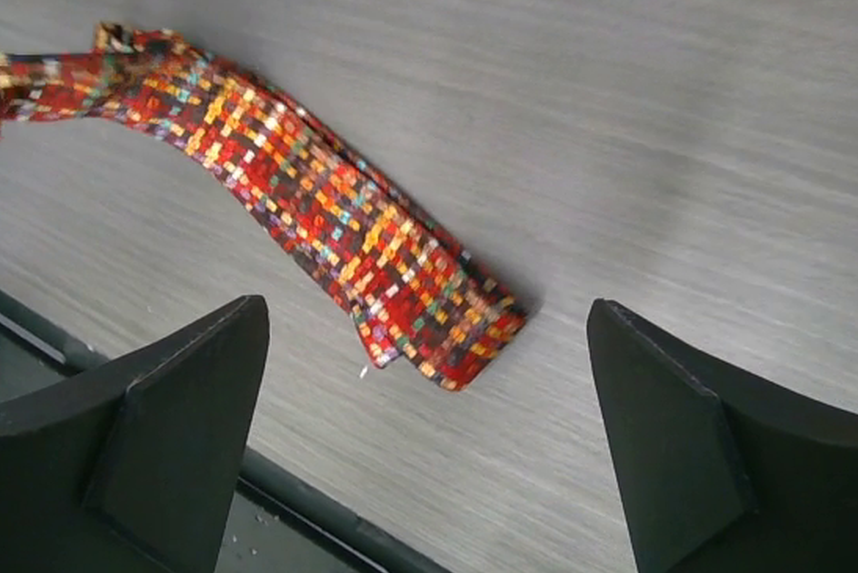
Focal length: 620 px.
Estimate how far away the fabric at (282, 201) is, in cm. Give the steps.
Physical size ≈ 30.3 cm
Opposite edges: (32, 57), (513, 334)
Size in the image = √((513 - 32)² + (334 - 57)²) = 555 px
Distance = focal length × physical size / size in the image = 620 × 30.3 / 555 = 33.8 cm
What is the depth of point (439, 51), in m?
0.36
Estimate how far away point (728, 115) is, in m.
0.30
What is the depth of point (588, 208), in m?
0.33
